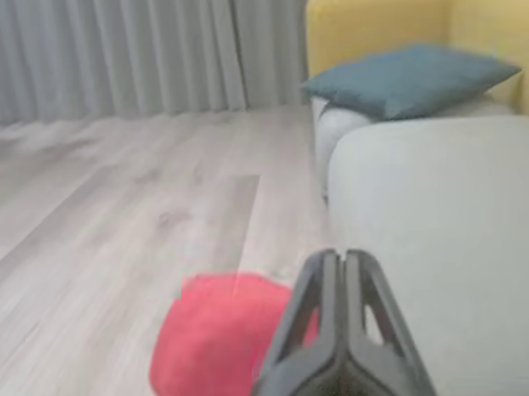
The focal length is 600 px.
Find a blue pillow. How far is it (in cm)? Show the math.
Location: (415, 80)
Opposite edges: (332, 103), (498, 60)
Size in the image = √((498 - 332)² + (103 - 60)²) = 171 px
Actual size ≈ 49.7 cm
Depth = focal length · actual size / size in the image = 600 · 49.7 / 171 = 174.4 cm
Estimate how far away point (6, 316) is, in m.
1.439
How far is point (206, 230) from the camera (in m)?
1.884
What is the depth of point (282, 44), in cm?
361.4
